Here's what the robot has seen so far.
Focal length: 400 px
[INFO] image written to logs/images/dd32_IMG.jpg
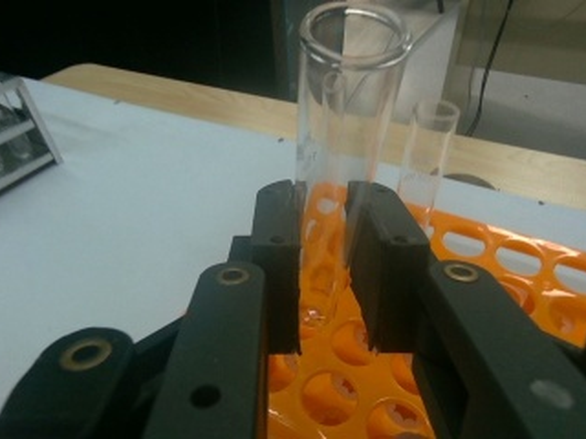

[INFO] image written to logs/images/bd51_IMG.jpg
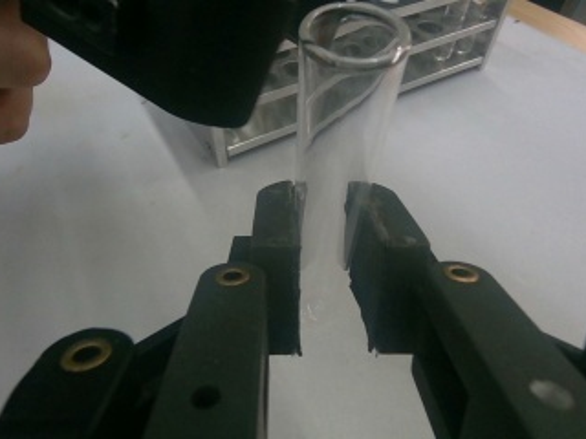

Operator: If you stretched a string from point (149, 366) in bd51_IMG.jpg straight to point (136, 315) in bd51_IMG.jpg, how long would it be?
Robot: The distance of point (149, 366) in bd51_IMG.jpg from point (136, 315) in bd51_IMG.jpg is about 13.6cm.
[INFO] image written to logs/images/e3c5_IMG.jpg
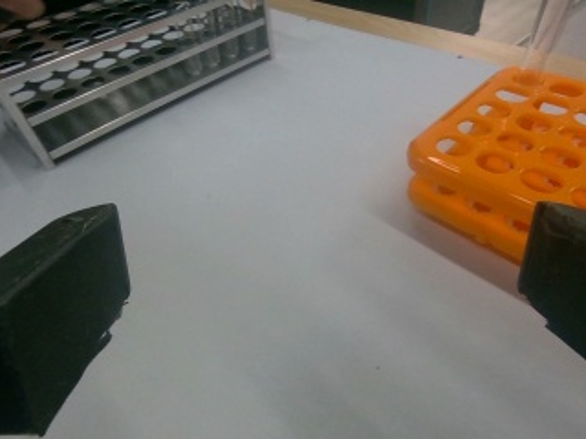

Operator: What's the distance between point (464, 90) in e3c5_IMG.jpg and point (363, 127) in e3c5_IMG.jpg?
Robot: A string stretched from point (464, 90) in e3c5_IMG.jpg to point (363, 127) in e3c5_IMG.jpg would measure 10.1cm.
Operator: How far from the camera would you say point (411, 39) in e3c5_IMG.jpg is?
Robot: In camera coordinates, point (411, 39) in e3c5_IMG.jpg has a depth of 47.0cm.
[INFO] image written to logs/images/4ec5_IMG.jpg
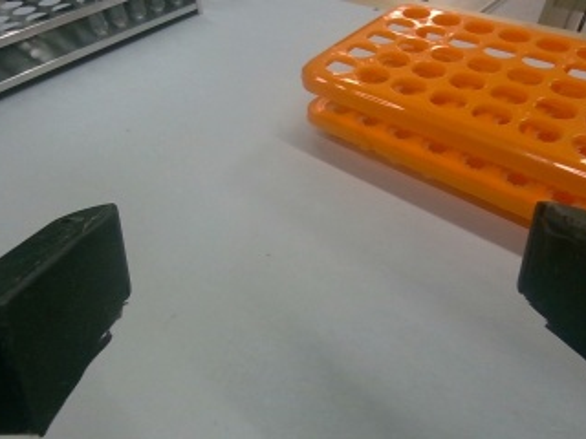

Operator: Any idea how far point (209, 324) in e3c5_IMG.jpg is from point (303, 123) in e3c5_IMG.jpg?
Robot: Going straight from point (209, 324) in e3c5_IMG.jpg to point (303, 123) in e3c5_IMG.jpg covers 18.7cm.
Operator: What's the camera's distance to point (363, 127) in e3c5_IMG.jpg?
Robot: Point (363, 127) in e3c5_IMG.jpg sits 31.5cm from the camera.
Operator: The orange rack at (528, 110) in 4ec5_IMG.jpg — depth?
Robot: Looking through the camera, the orange rack at (528, 110) in 4ec5_IMG.jpg is about 19.0cm away.
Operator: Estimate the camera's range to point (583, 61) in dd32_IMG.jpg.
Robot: Point (583, 61) in dd32_IMG.jpg has a depth from the camera of 114.0cm.
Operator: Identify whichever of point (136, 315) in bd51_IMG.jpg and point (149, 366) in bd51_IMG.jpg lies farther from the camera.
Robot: Between point (136, 315) in bd51_IMG.jpg and point (149, 366) in bd51_IMG.jpg, the object deeper in the scene is point (136, 315) in bd51_IMG.jpg.
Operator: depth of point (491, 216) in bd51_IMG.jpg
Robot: Measured from the camera, point (491, 216) in bd51_IMG.jpg is 23.1cm away.
